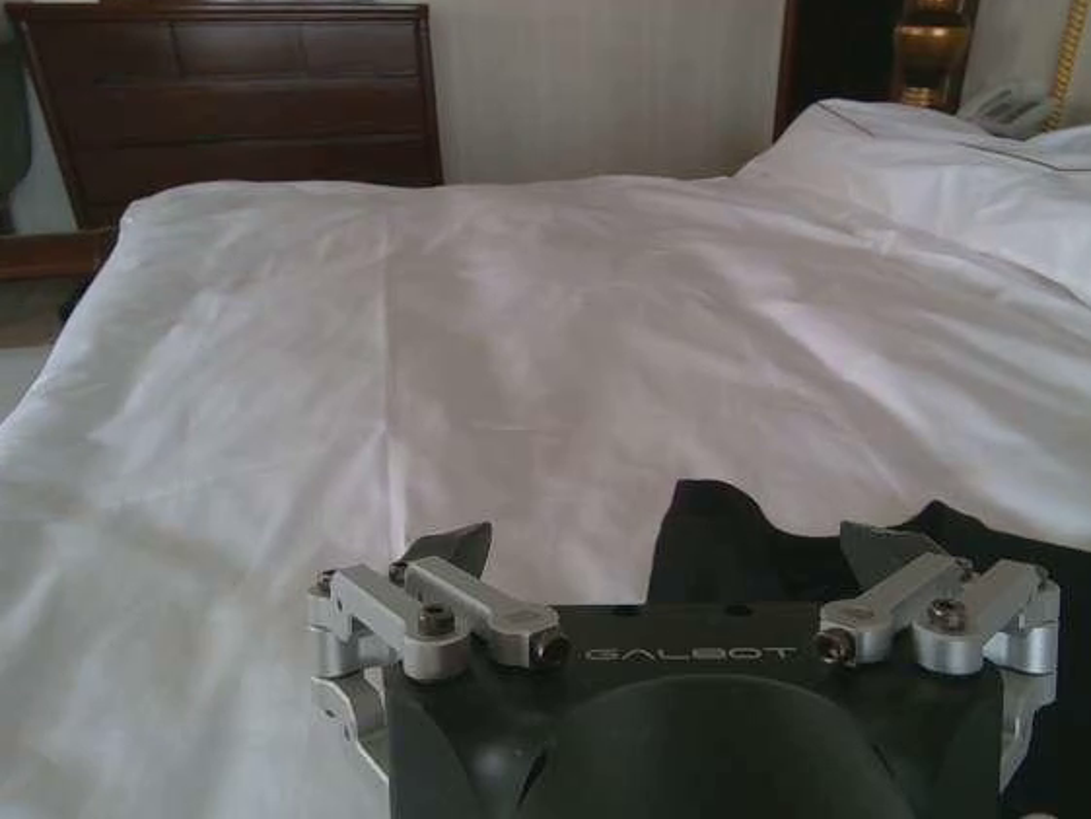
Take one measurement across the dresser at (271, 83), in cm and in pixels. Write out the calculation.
Physical size ≈ 113.8 cm
Opposite edges: (43, 112), (430, 63)
Size in the image = sqrt((430 - 43)^2 + (112 - 63)^2) = 390 px
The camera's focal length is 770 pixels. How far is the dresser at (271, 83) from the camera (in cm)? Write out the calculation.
Distance = focal length * physical size / size in the image = 770 * 113.8 / 390 = 224.7 cm
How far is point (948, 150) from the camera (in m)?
1.069
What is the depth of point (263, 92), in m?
2.394
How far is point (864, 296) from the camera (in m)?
0.796
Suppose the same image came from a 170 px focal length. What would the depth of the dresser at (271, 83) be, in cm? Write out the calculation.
Distance = focal length * physical size / size in the image = 170 * 113.8 / 390 = 49.6 cm
